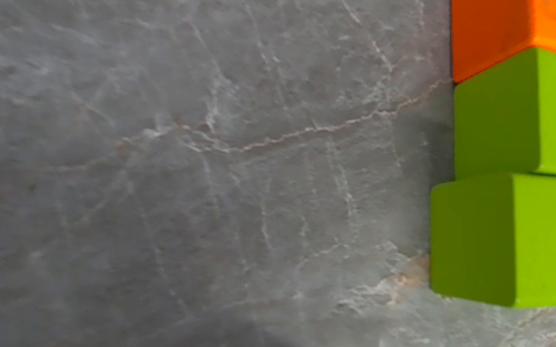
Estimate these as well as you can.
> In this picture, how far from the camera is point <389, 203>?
Depth: 109 mm.
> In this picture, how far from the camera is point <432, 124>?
Depth: 117 mm.
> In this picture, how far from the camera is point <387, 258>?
Depth: 107 mm.
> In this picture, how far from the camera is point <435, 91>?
Depth: 119 mm.
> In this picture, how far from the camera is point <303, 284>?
Depth: 99 mm.
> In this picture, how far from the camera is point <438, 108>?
Depth: 119 mm.
